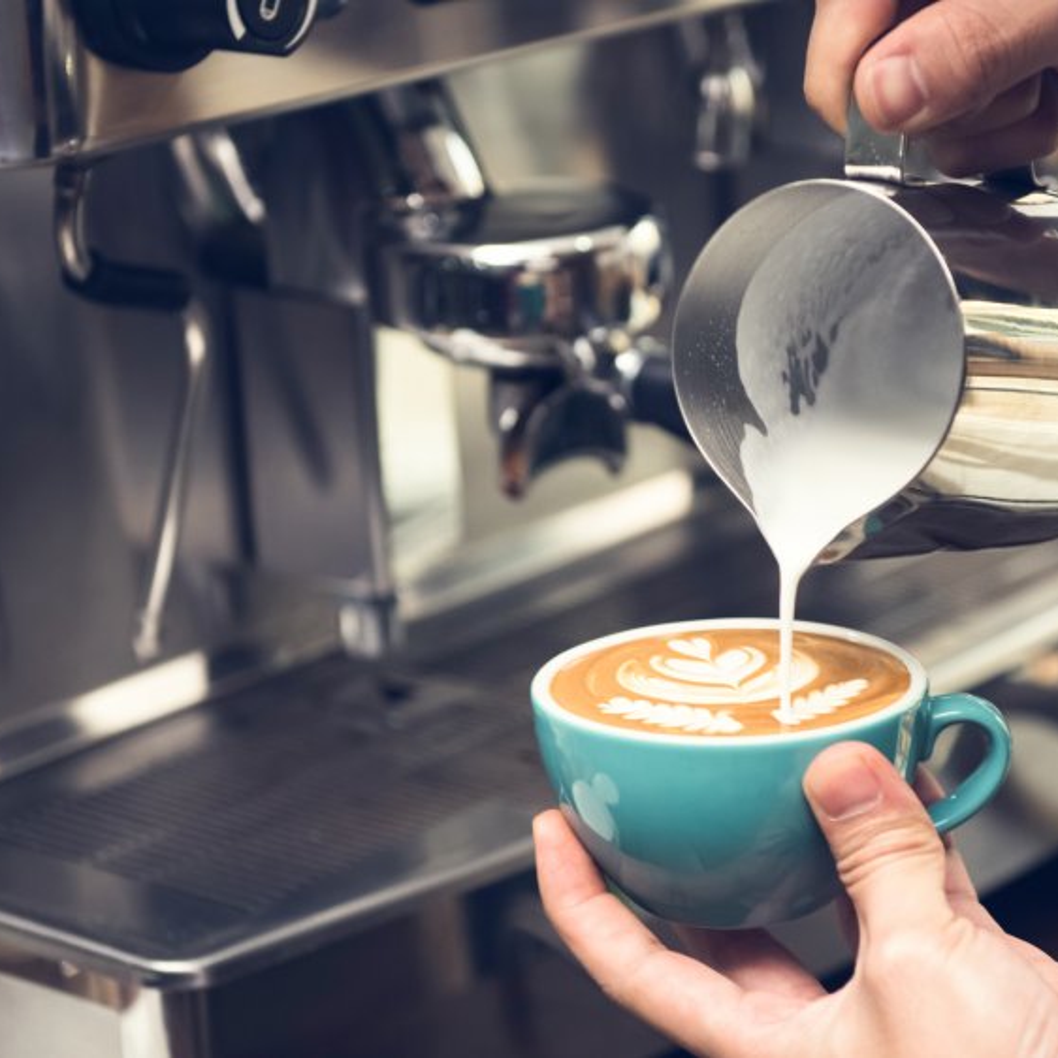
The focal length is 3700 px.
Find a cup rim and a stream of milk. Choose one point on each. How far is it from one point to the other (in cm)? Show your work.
Cup rim: pixel (729, 738), depth ~ 87.0 cm
Stream of milk: pixel (840, 383), depth ~ 92.0 cm
Gap across the image ~ 8.9 cm
Depth gap = 92.0 - 87.0 = 5.0 cm
Distance = sqrt(gap across the image**2 + depth gap**2) = sqrt(8.9**2 + 5.0**2) = 10.2 cm
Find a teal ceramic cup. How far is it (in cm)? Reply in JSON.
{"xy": [735, 793], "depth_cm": 86.6}
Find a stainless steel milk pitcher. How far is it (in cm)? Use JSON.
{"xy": [930, 347], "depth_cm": 90.6}
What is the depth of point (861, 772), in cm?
85.8
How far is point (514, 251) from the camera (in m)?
1.058
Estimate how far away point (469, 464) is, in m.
1.249
